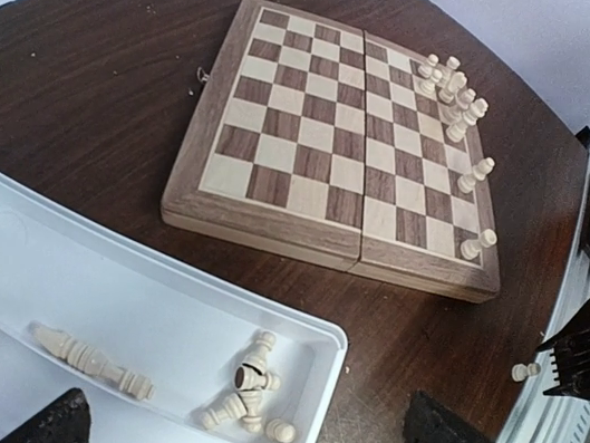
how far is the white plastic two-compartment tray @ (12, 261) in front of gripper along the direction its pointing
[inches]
~5.3 in
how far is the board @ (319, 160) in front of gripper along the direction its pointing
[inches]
~8.6 in
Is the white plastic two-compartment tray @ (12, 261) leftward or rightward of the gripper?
Left
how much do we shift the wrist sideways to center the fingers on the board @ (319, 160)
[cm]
5.5 cm right
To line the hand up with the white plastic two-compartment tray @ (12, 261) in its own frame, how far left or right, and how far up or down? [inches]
6.5 in left, 1.3 in down
